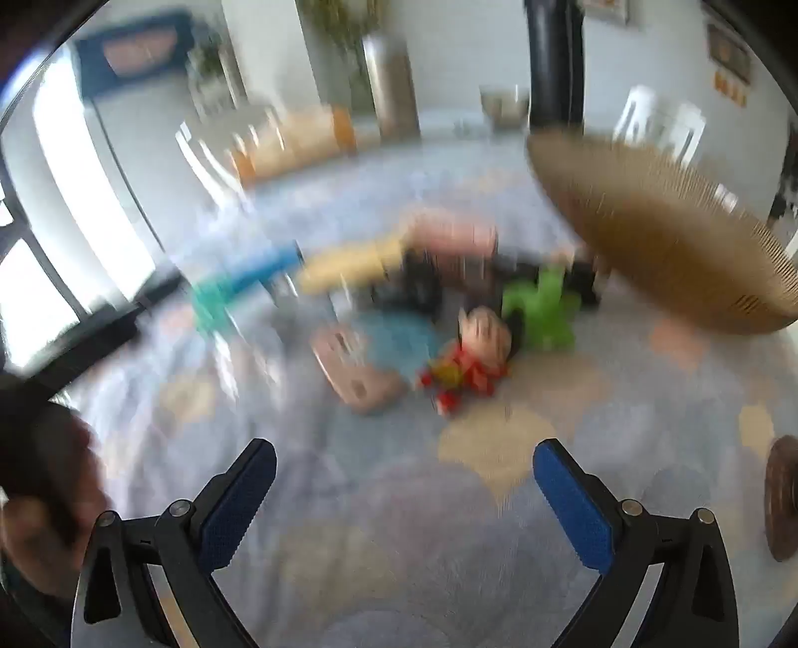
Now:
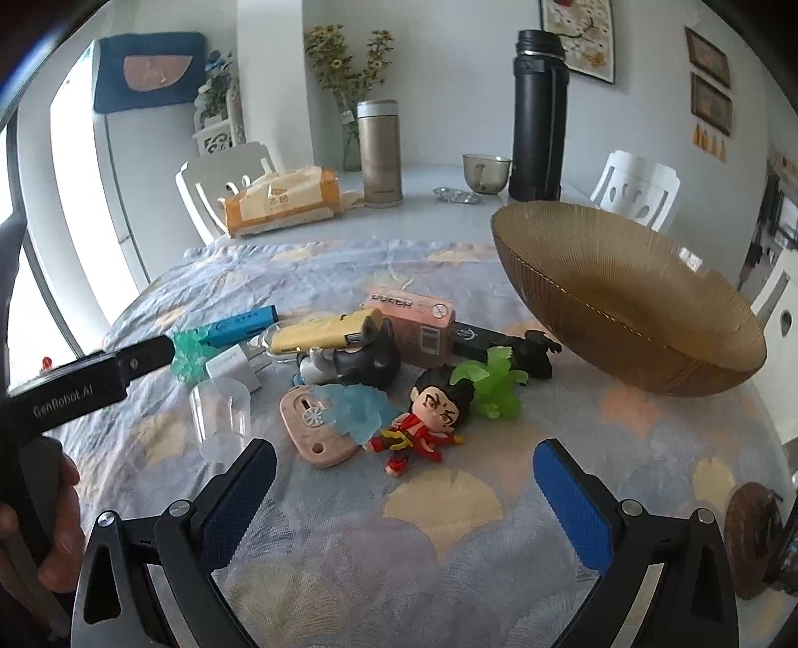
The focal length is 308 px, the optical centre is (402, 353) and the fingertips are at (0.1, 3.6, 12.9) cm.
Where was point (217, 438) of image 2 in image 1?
[250, 393]
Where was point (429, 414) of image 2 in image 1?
[480, 345]
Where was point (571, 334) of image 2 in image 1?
[614, 265]
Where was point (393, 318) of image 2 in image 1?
[432, 246]
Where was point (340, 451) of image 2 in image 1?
[384, 390]
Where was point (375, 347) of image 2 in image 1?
[416, 278]
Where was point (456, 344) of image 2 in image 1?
[499, 272]
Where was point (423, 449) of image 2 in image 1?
[475, 383]
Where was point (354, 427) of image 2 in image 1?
[398, 362]
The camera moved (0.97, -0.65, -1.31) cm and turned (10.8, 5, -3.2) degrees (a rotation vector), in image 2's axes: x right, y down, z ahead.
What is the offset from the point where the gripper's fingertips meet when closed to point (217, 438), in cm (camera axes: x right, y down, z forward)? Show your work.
Same point in image 1: (250, 393)
Lens distortion: too large to triangulate
Estimated depth ≈ 14.3 cm
Right of the camera ≈ -10.2 cm
Down from the camera ≈ 4.6 cm
Offset = (right, down, depth) − fingertips = (-10.2, 4.6, 14.3) − (0.1, 3.6, 12.9) = (-10.3, 1.0, 1.4) cm
Would the fingertips close on that exact spot? no
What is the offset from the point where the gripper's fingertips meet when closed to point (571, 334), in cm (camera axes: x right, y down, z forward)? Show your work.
Same point in image 1: (614, 265)
Lens distortion: too large to triangulate
Estimated depth ≈ 15.6 cm
Right of the camera ≈ 9.6 cm
Down from the camera ≈ -1.1 cm
Offset = (right, down, depth) − fingertips = (9.6, -1.1, 15.6) − (0.1, 3.6, 12.9) = (9.5, -4.7, 2.7) cm
Would the fingertips close on that exact spot? no
